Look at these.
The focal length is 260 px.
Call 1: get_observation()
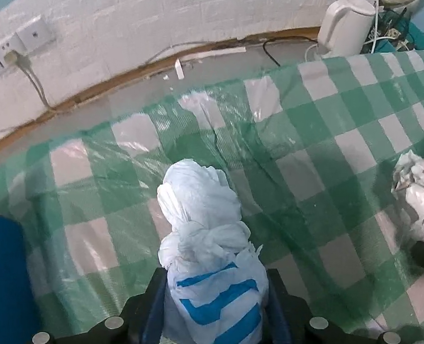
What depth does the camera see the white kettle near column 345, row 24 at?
54.3 cm.
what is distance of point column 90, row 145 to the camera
17.0 cm.
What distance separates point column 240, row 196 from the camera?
16.6 cm.
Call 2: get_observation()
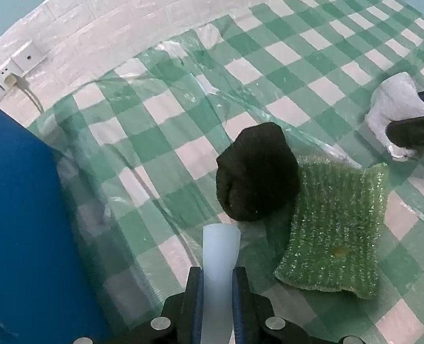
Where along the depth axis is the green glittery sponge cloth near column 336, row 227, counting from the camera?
15.9 cm.
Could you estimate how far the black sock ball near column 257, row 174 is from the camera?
15.4 cm.
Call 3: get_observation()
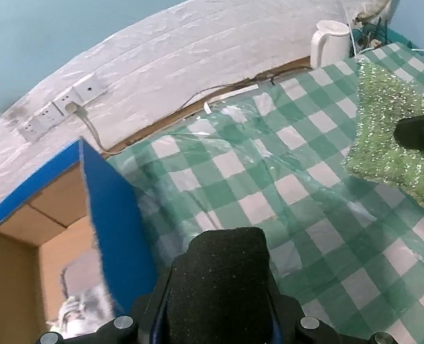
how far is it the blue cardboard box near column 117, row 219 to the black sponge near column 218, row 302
17.1 cm.
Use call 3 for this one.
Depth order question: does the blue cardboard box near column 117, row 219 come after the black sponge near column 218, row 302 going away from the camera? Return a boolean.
True
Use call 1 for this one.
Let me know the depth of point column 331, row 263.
15.0 cm.
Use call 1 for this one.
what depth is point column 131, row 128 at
17.1 cm.
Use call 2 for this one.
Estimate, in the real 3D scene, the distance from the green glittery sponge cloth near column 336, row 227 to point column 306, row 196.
3.2 cm.
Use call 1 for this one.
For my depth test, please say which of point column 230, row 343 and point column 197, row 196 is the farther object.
Point column 197, row 196.
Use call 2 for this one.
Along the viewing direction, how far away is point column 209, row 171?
20.3 cm.
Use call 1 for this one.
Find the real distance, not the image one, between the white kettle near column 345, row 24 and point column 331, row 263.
67.6 cm.
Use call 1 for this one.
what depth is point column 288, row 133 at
18.4 cm.
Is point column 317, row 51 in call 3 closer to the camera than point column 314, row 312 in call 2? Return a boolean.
False
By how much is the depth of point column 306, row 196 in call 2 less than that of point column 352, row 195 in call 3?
8.7 cm.
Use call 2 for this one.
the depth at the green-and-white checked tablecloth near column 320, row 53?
26.3 cm.
